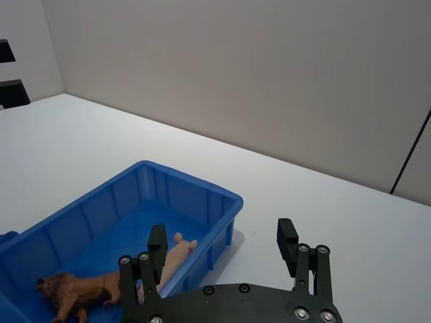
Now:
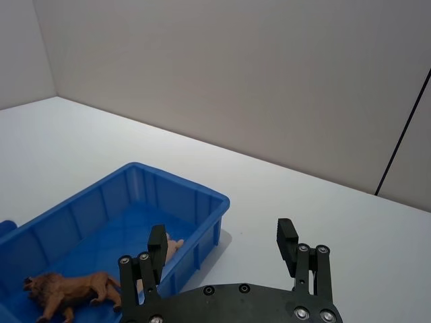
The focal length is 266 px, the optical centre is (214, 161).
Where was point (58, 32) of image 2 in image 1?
[66, 29]
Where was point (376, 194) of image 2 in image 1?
[391, 192]
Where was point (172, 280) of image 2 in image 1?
[185, 282]
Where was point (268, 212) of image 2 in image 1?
[281, 211]
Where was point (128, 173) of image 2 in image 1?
[139, 171]
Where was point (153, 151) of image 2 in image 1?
[163, 149]
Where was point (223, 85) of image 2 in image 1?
[233, 82]
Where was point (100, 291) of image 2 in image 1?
[113, 292]
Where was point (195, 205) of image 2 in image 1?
[207, 204]
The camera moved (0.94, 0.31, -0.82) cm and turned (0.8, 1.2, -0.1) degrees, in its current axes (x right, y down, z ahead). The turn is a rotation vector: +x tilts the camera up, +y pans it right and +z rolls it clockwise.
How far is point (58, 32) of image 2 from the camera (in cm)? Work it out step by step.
Match in image 1: (66, 29)
Lens distortion: small
Corrected for the turn = (66, 29) rotated by (-0.8, -1.2, 0.1) degrees = (60, 32)
Shift in x = 60 - 58 = 2 px, too small to triangulate
Depth: about 76.4 cm
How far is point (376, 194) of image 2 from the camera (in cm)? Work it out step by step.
Match in image 1: (391, 192)
Lens distortion: small
Corrected for the turn = (391, 192) rotated by (-0.8, -1.2, 0.1) degrees = (383, 196)
Shift in x = 383 - 376 = 7 px, too small to triangulate
Depth: about 49.4 cm
